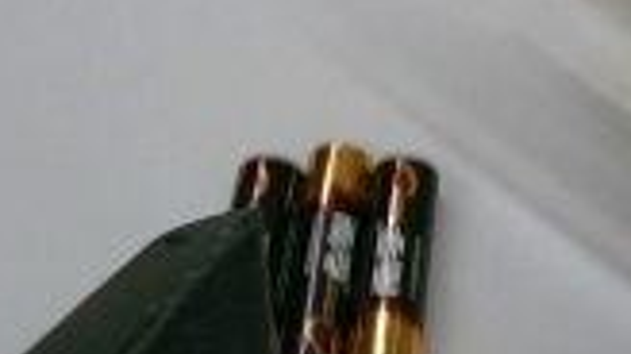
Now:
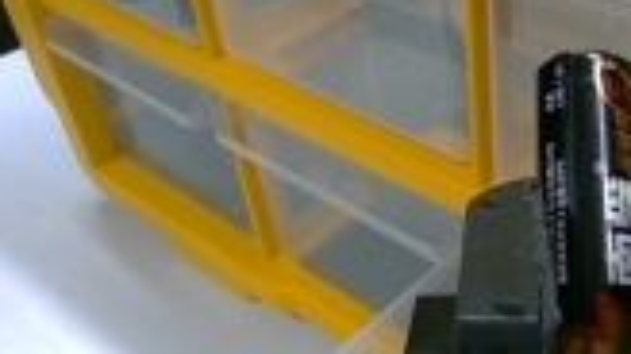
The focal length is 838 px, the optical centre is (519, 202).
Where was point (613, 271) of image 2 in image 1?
moved
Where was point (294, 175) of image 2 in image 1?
out of view
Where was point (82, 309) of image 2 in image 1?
out of view
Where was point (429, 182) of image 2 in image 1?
out of view
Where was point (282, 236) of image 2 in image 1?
out of view
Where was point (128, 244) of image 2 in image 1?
out of view
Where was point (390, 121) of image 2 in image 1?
out of view
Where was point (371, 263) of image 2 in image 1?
out of view
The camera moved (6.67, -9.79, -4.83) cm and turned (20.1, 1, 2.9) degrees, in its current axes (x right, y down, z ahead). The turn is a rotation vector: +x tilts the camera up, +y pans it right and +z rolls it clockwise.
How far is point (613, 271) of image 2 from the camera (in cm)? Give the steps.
Match in image 1: it moved, so can't triangulate
Depth by eye ≈ 8.7 cm
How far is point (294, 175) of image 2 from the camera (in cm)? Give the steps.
Match in image 1: out of view, so can't triangulate
Depth by eye ≈ 27.7 cm
